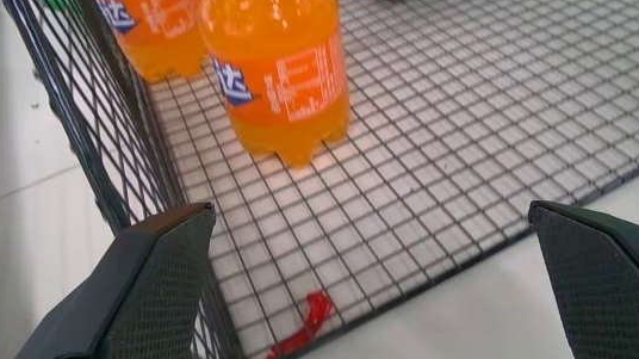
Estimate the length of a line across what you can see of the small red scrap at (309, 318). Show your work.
Actual size ≈ 2.9 cm
Endpoints: (284, 356), (326, 294)
Size in the image = sqrt((326 - 284)^2 + (356 - 294)^2) = 75 px
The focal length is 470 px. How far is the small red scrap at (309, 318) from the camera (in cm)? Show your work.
Depth = focal length * actual size / size in the image = 470 * 2.9 / 75 = 18.2 cm
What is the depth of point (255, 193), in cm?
23.9
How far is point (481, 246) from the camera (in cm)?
19.8
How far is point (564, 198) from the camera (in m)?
0.209
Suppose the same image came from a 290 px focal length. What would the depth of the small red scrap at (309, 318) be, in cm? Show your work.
Depth = focal length * actual size / size in the image = 290 * 2.9 / 75 = 11.2 cm
